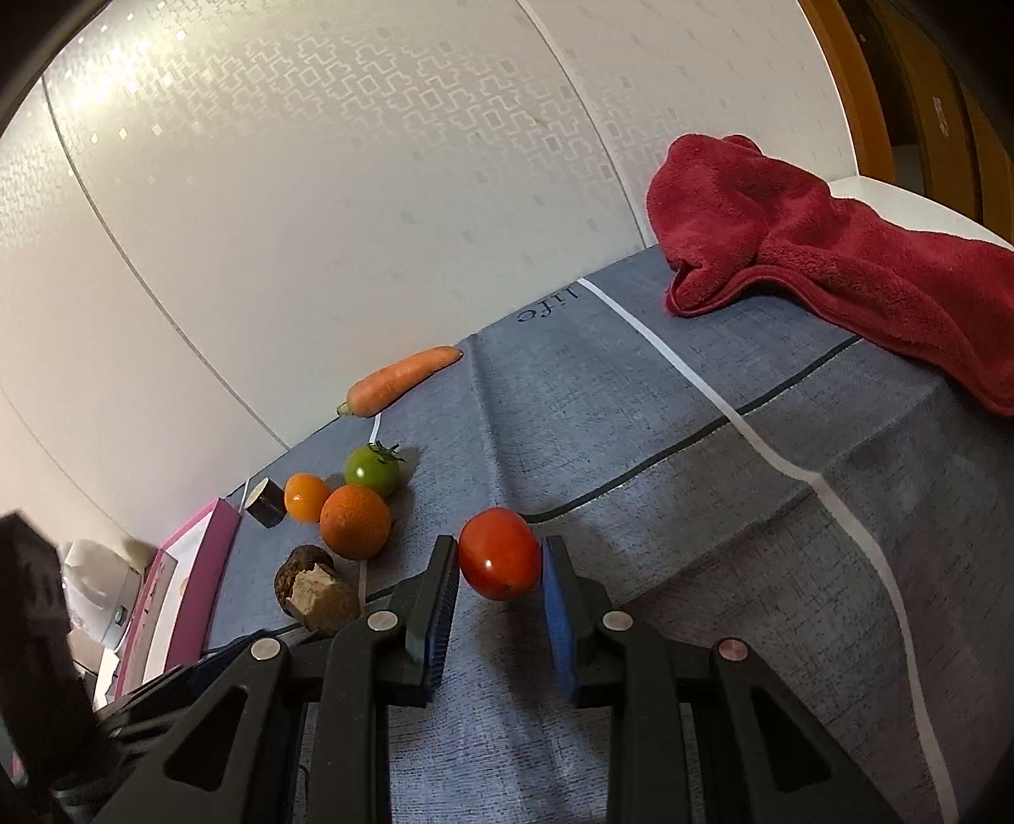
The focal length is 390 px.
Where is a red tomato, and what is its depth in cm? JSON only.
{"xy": [498, 547], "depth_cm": 11.1}
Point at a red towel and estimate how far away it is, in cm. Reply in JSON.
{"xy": [737, 218], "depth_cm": 18.1}
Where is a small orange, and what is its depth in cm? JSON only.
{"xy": [357, 516], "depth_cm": 17.6}
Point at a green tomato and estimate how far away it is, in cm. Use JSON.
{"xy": [371, 468], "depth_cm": 20.3}
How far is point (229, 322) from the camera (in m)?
0.27
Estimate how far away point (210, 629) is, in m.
0.22
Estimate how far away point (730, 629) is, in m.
0.09
